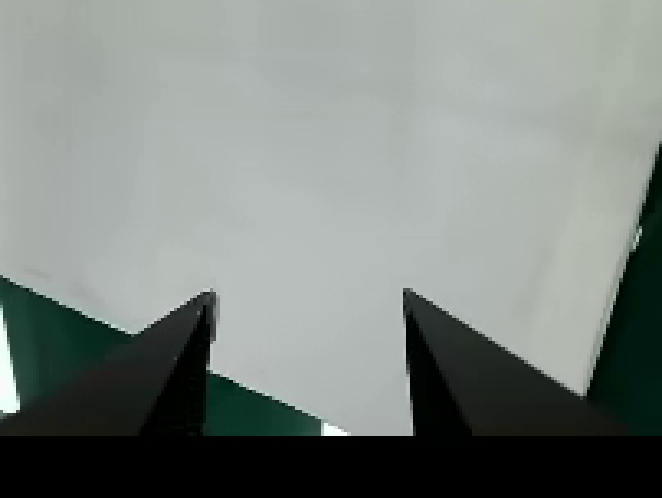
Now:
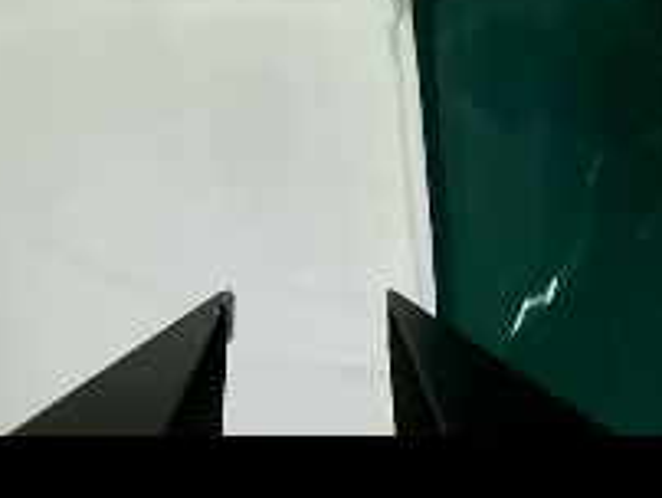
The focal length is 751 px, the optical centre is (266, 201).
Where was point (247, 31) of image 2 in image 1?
out of view
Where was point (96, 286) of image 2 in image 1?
[226, 5]
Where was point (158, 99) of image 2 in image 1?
out of view
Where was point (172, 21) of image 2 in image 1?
out of view
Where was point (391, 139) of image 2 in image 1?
out of view
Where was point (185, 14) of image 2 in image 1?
out of view
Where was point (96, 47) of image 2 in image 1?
out of view
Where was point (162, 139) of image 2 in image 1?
out of view
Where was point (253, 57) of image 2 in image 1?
out of view
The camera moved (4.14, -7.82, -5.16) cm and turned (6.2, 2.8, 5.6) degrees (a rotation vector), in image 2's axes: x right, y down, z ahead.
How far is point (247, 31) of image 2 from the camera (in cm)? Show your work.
In image 1: out of view, so can't triangulate
Depth ≈ 27.3 cm
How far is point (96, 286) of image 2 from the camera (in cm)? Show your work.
In image 1: (226, 5)
Lens distortion: small
Without the rotation = (226, 5) rotated by (-6.2, -2.8, -5.6) degrees = (176, 95)
Shift in y = 95 − 286 = -191 px
Pixels from centre = 95 − 201 = -106 px
Depth = (focal length × move down − pixels from centre × move ahead) ÷ shift = (751 × (-7.82) − (-106) × (-5.16)) ÷ (-191) = (-5872.82 − 546.96) ÷ (-191) = -6419.78 ÷ (-191) = 33.6 cm
